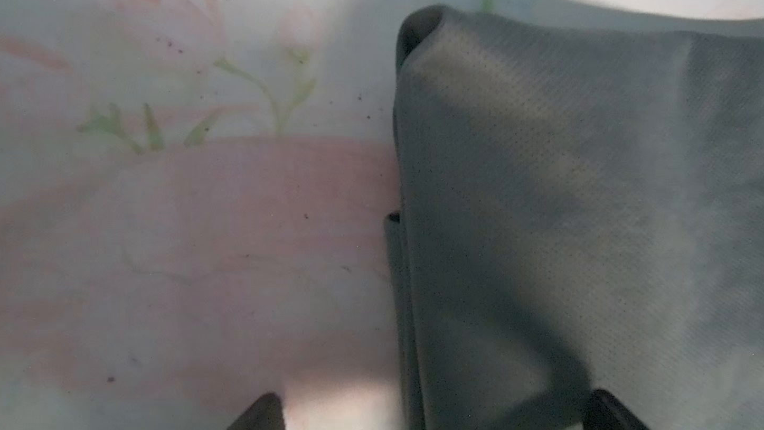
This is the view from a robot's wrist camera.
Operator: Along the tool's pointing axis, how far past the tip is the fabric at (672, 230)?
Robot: That'd be 0.029 metres.
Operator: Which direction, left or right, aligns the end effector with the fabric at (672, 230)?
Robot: Right!
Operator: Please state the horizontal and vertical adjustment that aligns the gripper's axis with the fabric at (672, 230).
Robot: You'd move 0.073 metres to the right and 0.033 metres up.
